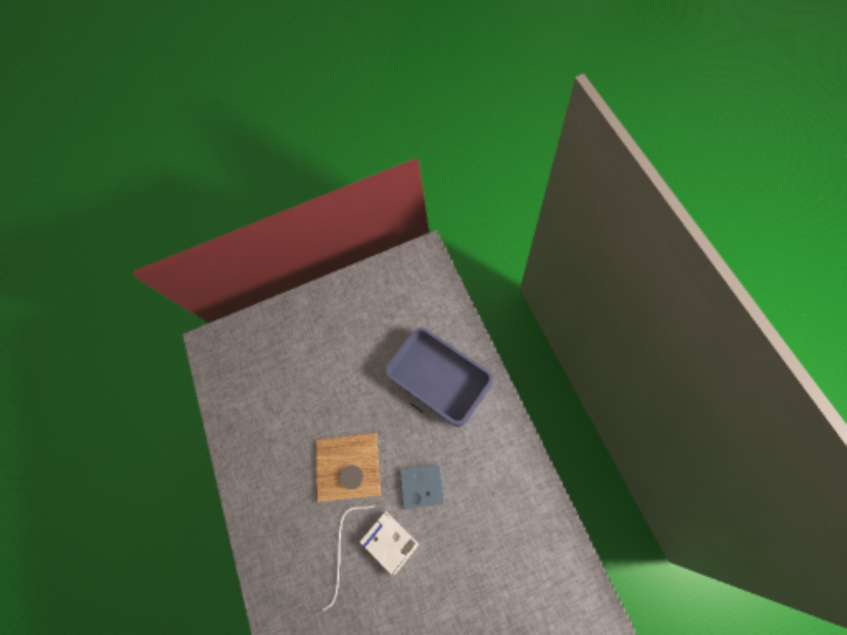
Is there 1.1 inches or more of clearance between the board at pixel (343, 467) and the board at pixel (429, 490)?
yes
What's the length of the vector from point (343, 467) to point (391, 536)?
7.5 inches
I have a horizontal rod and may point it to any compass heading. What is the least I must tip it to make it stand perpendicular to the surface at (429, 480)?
89°
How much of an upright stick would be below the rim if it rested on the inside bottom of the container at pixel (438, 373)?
1.6 inches
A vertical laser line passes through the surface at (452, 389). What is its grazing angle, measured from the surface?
90°
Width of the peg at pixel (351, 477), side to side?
2.1 inches
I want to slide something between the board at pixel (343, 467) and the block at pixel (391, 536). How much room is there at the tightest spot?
1.5 inches
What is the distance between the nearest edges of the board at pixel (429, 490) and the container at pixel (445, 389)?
3.7 inches
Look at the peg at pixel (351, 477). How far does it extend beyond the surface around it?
0.4 inches
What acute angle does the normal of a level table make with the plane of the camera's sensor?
69°
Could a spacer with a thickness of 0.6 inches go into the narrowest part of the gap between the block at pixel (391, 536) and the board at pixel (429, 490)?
yes
